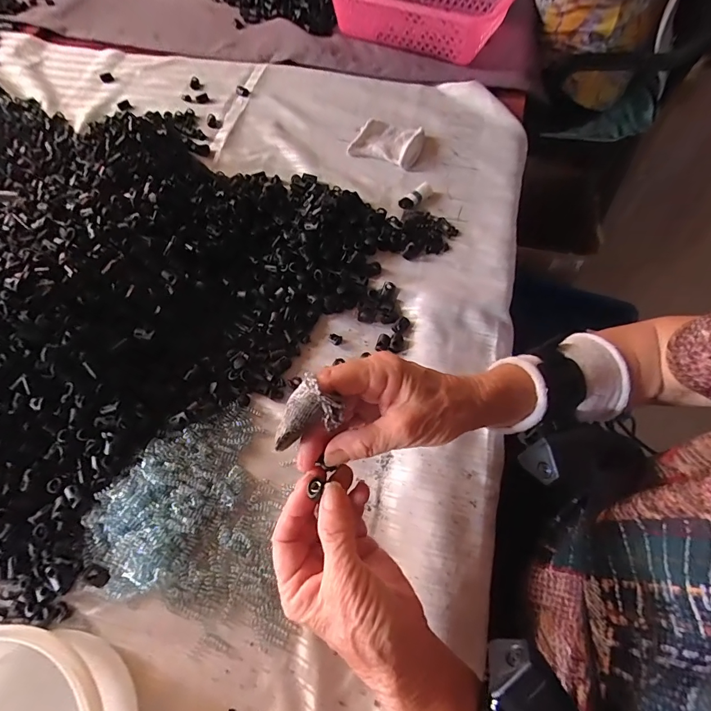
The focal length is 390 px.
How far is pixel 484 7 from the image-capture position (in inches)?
22.66

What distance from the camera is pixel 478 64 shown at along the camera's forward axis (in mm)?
561

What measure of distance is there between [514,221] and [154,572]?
1.710 feet

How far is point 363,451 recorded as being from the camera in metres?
0.251

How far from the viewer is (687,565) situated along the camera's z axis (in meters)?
0.235

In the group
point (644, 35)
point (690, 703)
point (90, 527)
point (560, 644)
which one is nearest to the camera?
point (690, 703)

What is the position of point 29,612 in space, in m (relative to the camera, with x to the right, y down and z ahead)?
(-0.263, 0.208, 0.318)

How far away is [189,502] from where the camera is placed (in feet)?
1.122

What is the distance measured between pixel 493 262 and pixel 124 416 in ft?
1.367

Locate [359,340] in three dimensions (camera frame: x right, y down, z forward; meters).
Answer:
(0.004, -0.017, 0.437)

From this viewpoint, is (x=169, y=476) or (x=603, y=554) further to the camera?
(x=169, y=476)

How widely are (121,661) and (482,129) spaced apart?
2.245 feet

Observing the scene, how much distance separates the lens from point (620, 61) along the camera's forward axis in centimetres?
55.2

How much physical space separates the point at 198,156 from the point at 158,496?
465 mm

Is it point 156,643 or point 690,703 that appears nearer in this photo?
point 690,703

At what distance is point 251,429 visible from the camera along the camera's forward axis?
1.271ft

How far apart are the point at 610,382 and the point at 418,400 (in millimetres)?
158

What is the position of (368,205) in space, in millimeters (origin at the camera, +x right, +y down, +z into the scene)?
(16, -195, 508)

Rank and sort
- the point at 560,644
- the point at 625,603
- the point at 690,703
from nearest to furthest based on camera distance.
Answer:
the point at 690,703
the point at 625,603
the point at 560,644

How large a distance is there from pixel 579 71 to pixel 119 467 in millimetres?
780

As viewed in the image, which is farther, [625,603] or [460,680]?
[625,603]

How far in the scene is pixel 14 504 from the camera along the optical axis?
33.7 centimetres

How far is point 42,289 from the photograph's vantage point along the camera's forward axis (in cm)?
37.5
